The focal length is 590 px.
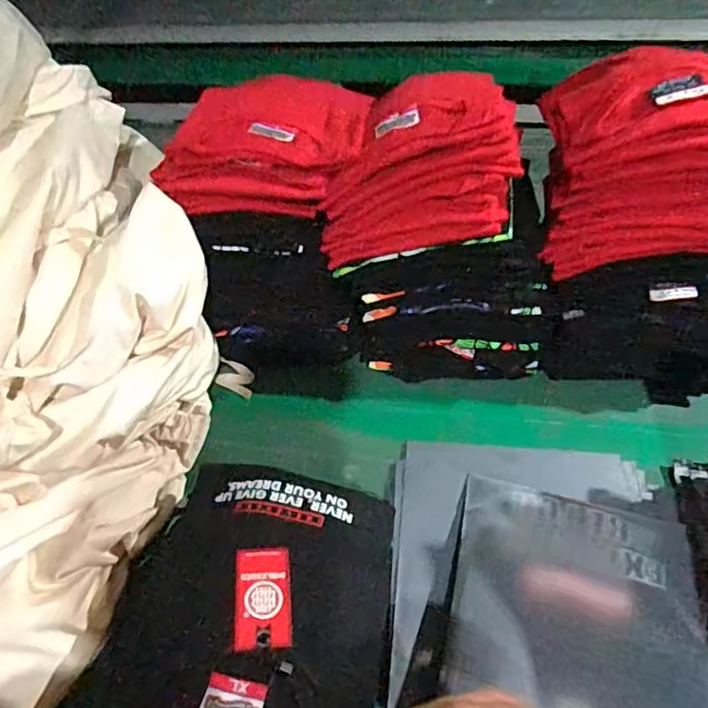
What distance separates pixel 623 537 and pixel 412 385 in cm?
32.0

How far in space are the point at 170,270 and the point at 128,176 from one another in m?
0.196

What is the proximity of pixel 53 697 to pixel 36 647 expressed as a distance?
0.056 meters

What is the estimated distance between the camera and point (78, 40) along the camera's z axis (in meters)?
1.364

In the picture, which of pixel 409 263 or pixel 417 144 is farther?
pixel 409 263

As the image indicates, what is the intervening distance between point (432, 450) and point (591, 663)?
28.1 centimetres

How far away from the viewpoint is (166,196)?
0.660m

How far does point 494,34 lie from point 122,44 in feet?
3.369

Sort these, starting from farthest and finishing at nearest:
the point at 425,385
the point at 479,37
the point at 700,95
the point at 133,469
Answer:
the point at 479,37 > the point at 425,385 > the point at 133,469 > the point at 700,95

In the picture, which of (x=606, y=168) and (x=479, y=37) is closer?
(x=606, y=168)

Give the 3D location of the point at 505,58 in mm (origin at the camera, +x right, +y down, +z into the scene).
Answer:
(455, -884, 1757)

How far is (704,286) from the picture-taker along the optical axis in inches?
26.02

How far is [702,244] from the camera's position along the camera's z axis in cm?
63.7

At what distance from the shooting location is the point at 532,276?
0.699 metres

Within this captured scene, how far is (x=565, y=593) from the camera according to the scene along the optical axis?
1.916 feet

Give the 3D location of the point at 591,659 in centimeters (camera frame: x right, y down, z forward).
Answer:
(21.7, 27.9, 53.7)

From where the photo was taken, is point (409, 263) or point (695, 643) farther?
point (409, 263)

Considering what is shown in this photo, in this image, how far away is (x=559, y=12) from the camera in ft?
5.407

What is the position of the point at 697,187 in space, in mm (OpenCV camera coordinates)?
(352, -171, 603)

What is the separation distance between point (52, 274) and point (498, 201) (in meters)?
0.467

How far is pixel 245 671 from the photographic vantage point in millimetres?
489

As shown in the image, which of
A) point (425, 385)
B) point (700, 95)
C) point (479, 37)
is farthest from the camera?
point (479, 37)

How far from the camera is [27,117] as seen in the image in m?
0.635
